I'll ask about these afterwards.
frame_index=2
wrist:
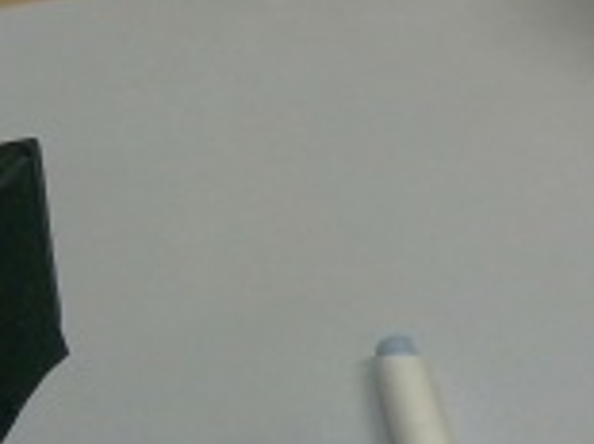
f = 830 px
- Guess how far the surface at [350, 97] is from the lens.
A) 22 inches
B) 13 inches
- B
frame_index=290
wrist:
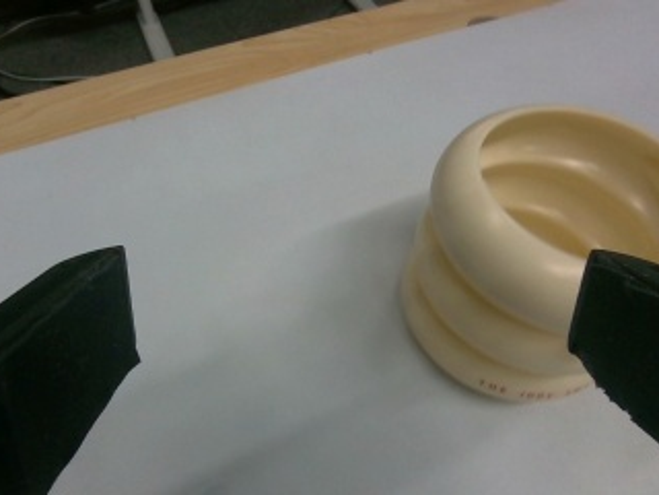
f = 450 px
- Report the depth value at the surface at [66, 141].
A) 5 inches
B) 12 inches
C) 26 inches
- B
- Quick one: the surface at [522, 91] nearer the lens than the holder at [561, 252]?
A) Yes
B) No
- B
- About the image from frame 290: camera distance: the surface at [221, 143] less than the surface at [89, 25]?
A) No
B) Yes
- B
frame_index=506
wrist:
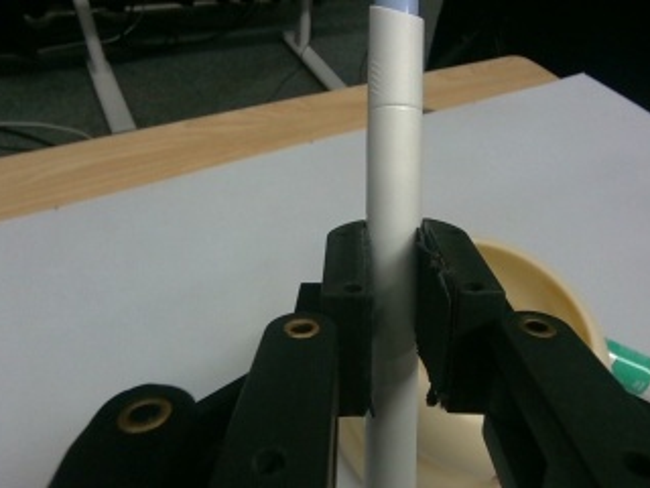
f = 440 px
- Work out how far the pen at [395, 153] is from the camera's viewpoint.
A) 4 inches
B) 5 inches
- A
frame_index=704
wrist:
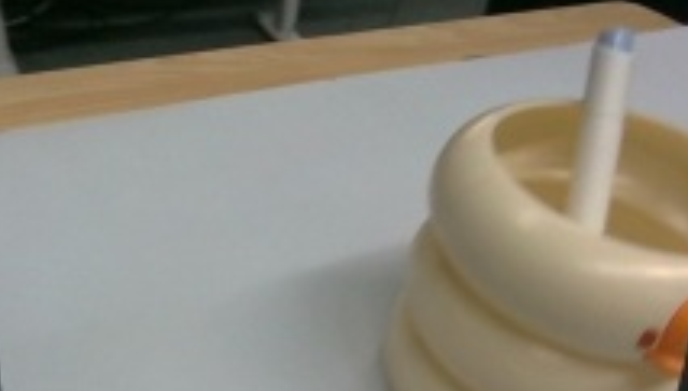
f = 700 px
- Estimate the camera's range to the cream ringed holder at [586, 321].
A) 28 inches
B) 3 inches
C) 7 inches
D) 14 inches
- C
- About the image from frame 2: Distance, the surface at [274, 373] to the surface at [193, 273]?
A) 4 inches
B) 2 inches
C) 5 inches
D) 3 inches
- B
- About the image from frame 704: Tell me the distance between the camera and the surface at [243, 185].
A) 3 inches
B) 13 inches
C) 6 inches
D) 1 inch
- B
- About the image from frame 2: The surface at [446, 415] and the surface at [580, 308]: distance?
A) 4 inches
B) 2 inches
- B
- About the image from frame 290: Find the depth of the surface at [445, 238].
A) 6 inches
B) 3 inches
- A
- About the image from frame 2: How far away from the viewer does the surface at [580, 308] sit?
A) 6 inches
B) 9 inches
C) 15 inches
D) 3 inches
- B
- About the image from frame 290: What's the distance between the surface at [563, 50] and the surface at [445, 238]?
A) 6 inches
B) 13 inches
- B
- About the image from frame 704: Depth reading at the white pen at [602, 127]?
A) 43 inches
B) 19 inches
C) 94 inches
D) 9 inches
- D
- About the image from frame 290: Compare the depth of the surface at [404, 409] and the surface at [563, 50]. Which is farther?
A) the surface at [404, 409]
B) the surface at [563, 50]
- B
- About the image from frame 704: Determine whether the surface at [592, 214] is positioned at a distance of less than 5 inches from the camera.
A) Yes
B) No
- B
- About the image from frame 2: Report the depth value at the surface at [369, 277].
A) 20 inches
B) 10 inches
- B
